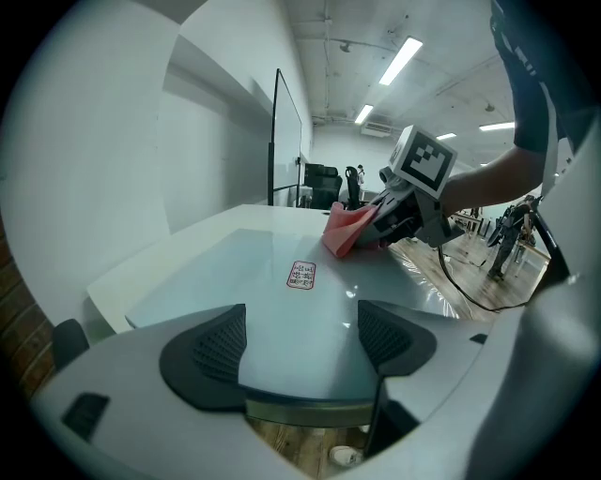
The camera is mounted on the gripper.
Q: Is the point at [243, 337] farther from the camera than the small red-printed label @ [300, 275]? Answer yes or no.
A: no
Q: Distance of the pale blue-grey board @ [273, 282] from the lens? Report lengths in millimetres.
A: It's 147 millimetres away.
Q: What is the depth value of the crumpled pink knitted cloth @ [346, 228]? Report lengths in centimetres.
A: I'd estimate 19.4 centimetres.
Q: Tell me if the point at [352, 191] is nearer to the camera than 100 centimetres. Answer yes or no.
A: no
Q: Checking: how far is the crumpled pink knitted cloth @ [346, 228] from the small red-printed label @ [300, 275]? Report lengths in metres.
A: approx 0.092 metres
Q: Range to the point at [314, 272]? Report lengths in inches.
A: Looks like 6.7 inches.
